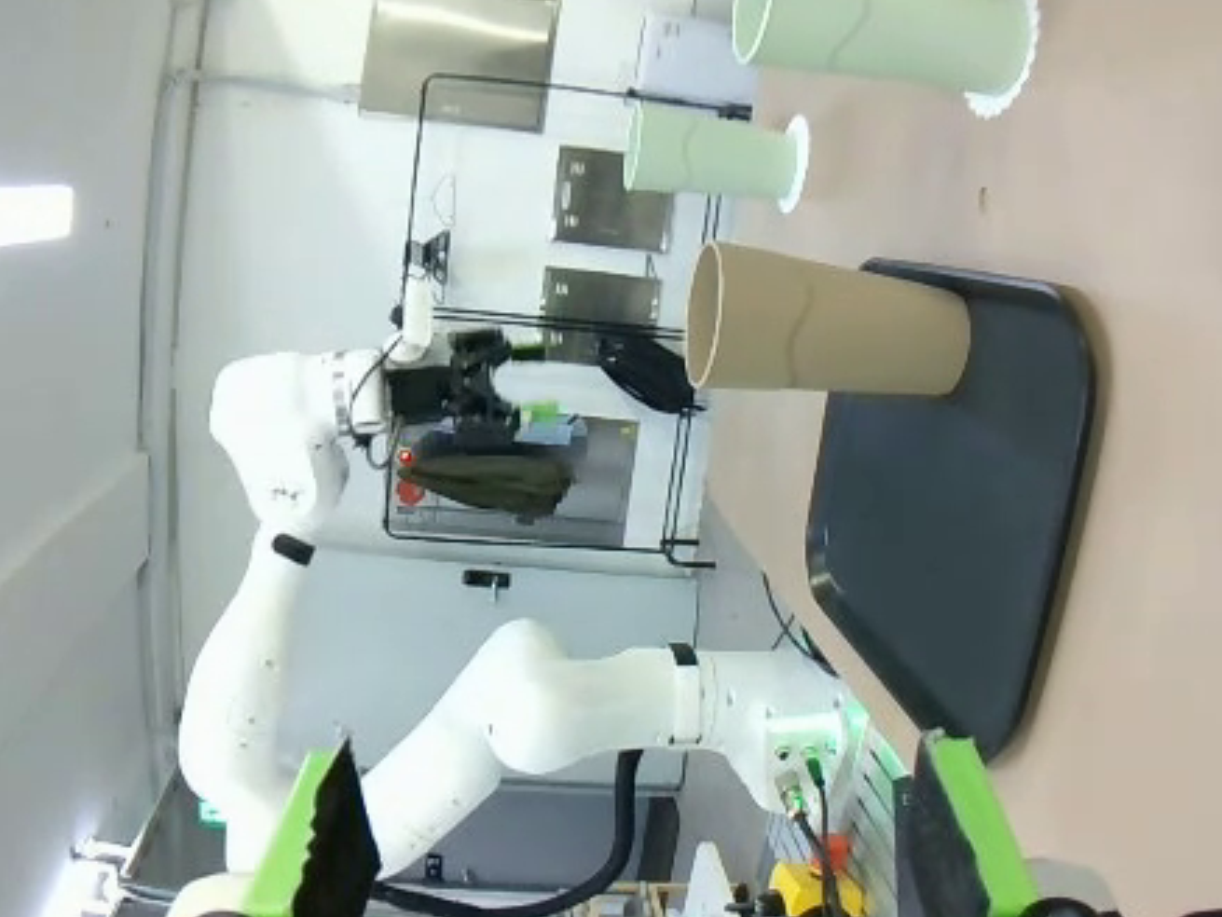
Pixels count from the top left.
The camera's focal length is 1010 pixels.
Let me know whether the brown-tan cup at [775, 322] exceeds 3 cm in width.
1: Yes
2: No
1
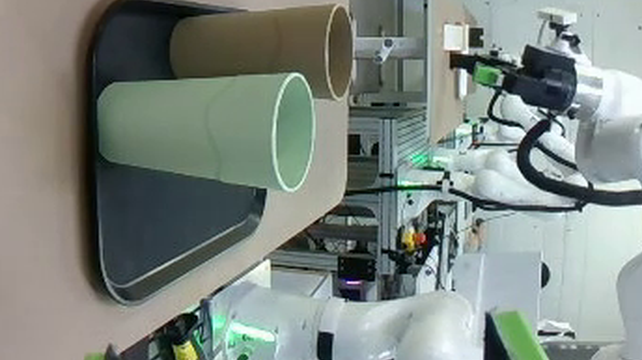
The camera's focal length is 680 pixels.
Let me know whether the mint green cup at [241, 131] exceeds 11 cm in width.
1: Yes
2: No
2
